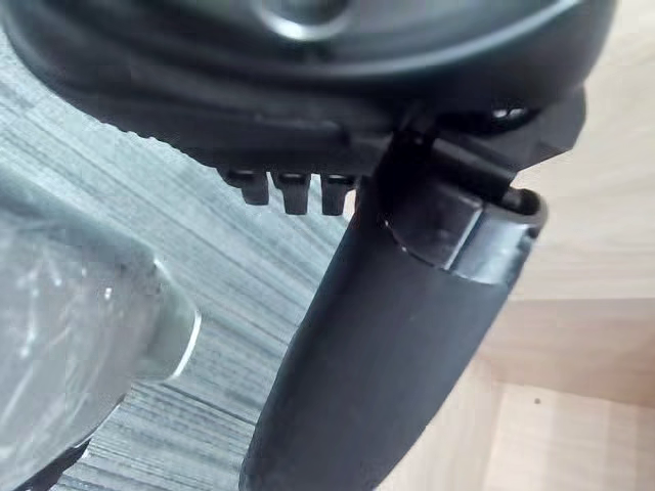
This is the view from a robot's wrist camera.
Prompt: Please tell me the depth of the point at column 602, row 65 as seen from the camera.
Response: 23.2 centimetres

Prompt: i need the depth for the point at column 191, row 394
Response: 41.3 centimetres

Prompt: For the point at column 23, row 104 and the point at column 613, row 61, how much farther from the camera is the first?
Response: 11.5 centimetres

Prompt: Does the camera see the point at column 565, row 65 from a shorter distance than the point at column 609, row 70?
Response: Yes

